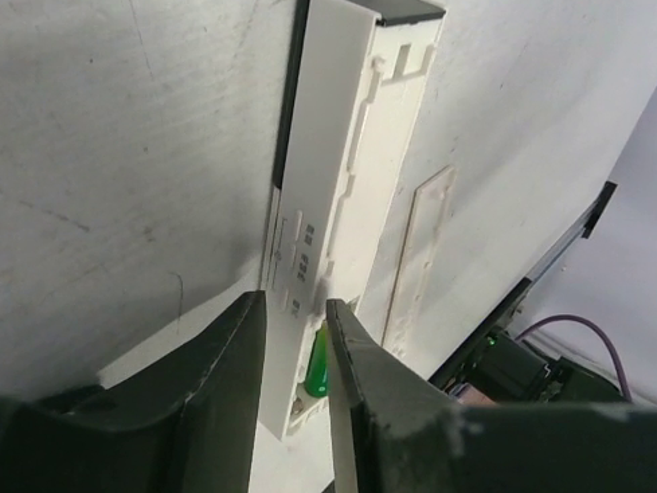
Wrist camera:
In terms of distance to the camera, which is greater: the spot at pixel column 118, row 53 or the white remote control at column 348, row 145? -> white remote control at column 348, row 145
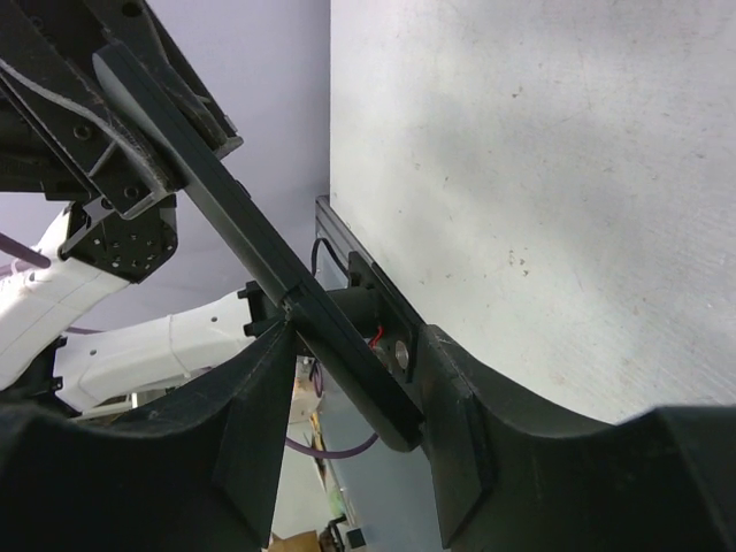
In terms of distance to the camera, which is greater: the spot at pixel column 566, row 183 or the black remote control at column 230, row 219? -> spot at pixel column 566, row 183
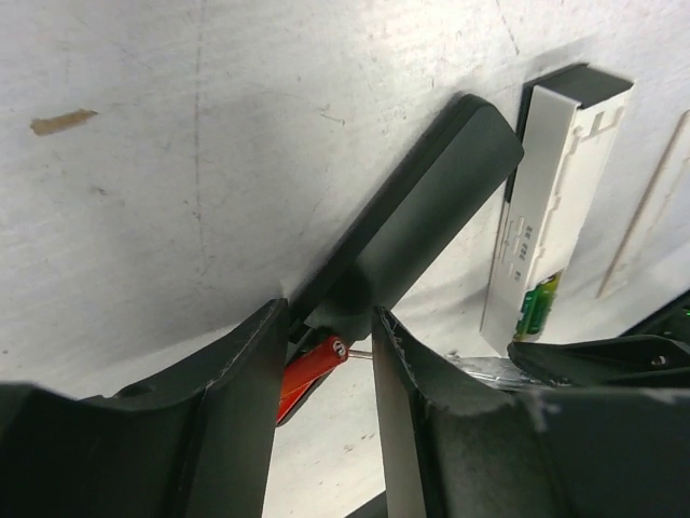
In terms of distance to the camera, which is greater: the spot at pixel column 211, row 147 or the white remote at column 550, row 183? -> white remote at column 550, row 183
